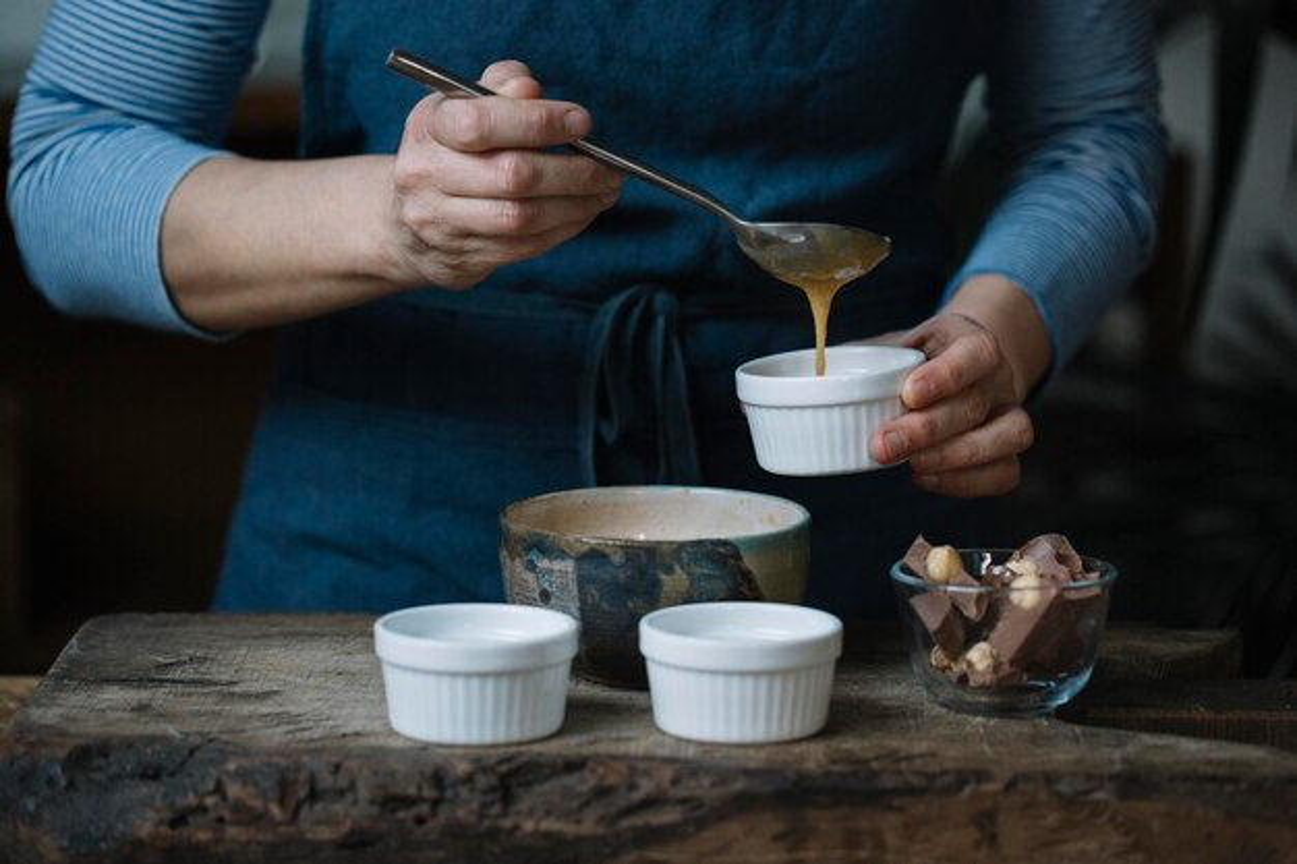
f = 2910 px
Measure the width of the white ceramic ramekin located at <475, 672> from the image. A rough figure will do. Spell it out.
Eight centimetres.
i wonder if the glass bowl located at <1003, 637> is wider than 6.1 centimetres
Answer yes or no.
Yes.
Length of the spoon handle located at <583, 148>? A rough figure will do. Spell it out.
Eighteen centimetres.
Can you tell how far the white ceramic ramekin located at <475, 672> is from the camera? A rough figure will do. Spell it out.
One hundred twenty-one centimetres.
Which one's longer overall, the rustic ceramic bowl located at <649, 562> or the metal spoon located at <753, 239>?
The metal spoon.
